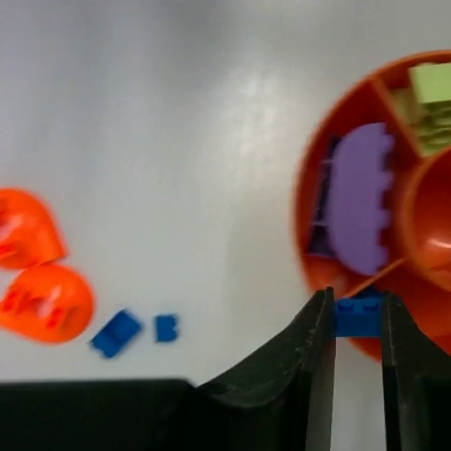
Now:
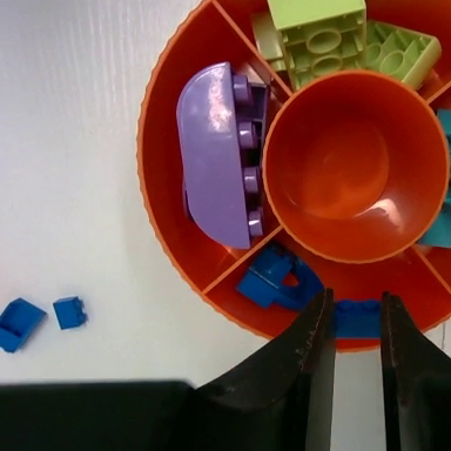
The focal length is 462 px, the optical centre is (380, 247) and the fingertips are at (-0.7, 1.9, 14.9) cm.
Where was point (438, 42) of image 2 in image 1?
out of view
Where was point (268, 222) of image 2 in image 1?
[393, 254]
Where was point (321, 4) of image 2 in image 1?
out of view
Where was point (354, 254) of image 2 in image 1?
out of view
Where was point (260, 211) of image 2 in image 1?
[386, 246]
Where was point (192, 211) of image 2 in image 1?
[334, 239]
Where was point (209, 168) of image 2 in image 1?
[353, 205]
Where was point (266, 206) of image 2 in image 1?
[396, 240]
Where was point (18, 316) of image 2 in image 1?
[122, 325]
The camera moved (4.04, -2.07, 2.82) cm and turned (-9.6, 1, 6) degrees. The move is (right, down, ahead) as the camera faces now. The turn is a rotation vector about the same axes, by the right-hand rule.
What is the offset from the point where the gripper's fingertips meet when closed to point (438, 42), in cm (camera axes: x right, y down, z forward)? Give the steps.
In image 1: out of view, so can't triangulate
Depth by eye ≈ 18.7 cm
Right of the camera = (x - centre x) × depth / focal length = (438 - 380) × 18.7 / 462 = 2.3 cm
Down from the camera = (y - centre y) × depth / focal length = (42 - 247) × 18.7 / 462 = -8.3 cm
Offset = (right, down, depth) - fingertips = (2.3, -8.3, 18.7) - (-0.7, 1.9, 14.9) = (3.0, -10.2, 3.8) cm
Between the fingers? no
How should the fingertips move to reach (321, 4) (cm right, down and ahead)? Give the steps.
In image 1: out of view, so can't triangulate
Depth by eye ≈ 15.4 cm
Right of the camera = (x - centre x) × depth / focal length = (321 - 380) × 15.4 / 462 = -2.0 cm
Down from the camera = (y - centre y) × depth / focal length = (4 - 247) × 15.4 / 462 = -8.1 cm
Offset = (right, down, depth) - fingertips = (-2.0, -8.1, 15.4) - (-0.7, 1.9, 14.9) = (-1.3, -10.0, 0.5) cm
Between the fingers? no
